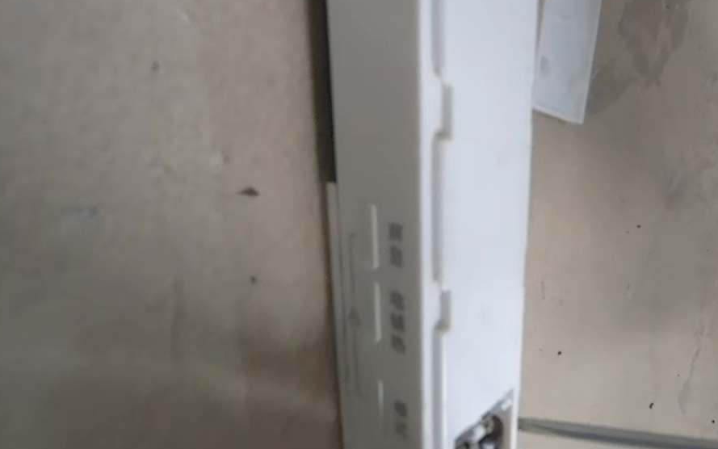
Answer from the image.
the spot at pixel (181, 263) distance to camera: 75 millimeters
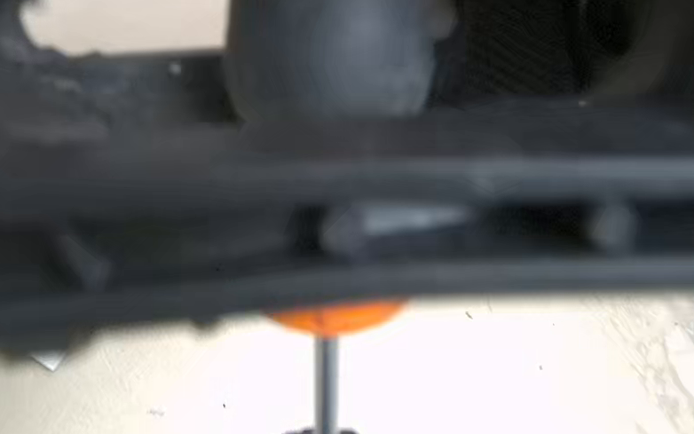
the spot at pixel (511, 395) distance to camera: 301 millimeters
